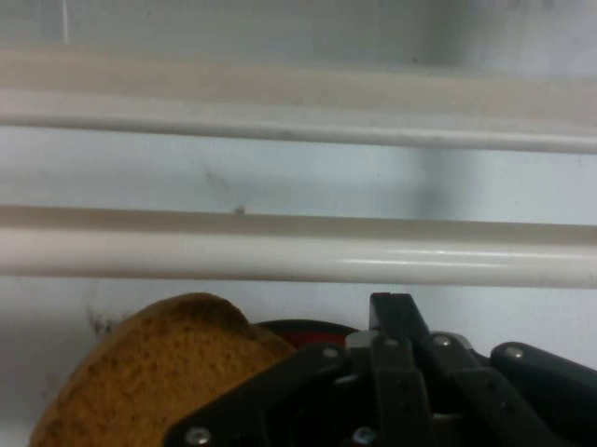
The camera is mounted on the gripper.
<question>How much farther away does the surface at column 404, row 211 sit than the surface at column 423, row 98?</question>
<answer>approx. 14.5 cm</answer>
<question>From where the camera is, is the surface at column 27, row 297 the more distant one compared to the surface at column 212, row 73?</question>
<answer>yes</answer>
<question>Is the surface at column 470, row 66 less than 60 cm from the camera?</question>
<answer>yes</answer>
